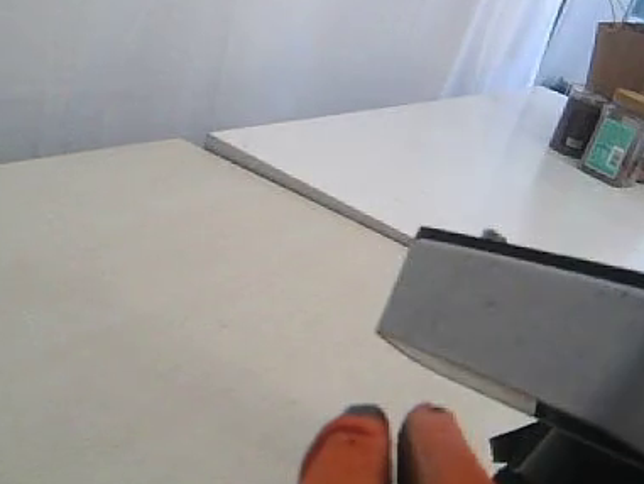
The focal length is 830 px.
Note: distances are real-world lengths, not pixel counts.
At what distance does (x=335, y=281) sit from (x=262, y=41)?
504mm

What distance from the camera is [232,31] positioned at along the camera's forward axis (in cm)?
116.9

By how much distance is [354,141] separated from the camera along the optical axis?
4.489 ft

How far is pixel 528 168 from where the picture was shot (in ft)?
5.11

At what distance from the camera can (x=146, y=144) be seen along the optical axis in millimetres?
1091

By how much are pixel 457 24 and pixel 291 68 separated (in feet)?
1.80

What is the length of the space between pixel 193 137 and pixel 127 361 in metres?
0.62

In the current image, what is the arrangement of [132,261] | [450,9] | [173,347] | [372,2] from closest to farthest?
[173,347] < [132,261] < [372,2] < [450,9]

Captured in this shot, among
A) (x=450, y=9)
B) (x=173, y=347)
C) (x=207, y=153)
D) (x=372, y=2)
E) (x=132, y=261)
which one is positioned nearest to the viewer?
(x=173, y=347)

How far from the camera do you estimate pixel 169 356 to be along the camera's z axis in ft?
2.15

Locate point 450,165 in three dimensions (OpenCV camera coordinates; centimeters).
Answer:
(21.8, -13.1, 139.5)

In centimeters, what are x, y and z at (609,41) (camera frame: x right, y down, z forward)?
(56.1, -39.1, 159.0)

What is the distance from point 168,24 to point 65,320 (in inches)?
20.56

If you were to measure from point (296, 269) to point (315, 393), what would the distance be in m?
0.23

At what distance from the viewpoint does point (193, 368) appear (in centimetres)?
64.9

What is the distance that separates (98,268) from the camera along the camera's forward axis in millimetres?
755

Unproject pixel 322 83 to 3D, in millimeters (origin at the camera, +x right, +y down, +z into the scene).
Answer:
(1, -266, 1406)

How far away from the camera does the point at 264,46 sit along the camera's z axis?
123.8cm

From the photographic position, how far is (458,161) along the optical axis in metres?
1.42

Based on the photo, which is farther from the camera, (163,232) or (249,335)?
(163,232)

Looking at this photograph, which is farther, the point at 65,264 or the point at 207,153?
the point at 207,153

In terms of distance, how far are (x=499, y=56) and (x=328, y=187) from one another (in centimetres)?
104.8

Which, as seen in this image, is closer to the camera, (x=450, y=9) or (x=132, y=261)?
(x=132, y=261)
